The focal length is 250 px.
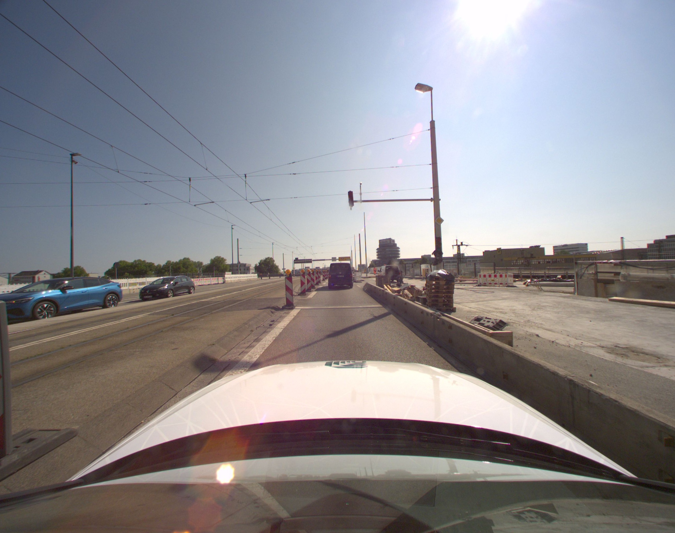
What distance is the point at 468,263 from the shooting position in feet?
98.2

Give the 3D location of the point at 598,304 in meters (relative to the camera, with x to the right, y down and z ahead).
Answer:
(8.65, 1.32, 8.52)

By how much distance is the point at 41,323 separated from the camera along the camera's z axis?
8057 mm

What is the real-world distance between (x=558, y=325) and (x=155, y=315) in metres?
12.0

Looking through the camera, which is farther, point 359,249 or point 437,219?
point 359,249

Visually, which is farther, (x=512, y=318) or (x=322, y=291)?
(x=322, y=291)

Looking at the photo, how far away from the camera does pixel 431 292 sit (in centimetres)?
920

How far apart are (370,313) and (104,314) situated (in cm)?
1002

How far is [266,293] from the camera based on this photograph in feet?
50.7

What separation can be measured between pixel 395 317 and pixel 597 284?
33.7 ft

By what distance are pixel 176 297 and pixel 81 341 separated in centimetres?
1109

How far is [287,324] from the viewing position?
6.90m

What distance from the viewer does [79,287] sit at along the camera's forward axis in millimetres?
11127

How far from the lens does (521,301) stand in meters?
9.97

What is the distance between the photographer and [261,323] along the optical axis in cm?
703

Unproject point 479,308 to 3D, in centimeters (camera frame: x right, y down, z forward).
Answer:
(505, 159, 929)

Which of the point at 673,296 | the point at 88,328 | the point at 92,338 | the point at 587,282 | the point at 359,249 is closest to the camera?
the point at 92,338

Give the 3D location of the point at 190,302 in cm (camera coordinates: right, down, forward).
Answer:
(-717, 177, 1197)

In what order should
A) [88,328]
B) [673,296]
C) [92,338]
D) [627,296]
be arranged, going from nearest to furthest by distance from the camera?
[92,338], [88,328], [673,296], [627,296]

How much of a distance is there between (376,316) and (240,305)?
18.3ft

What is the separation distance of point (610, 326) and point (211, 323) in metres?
9.78

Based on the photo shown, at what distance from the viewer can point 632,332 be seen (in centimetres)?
553

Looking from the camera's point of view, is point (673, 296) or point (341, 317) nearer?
point (341, 317)
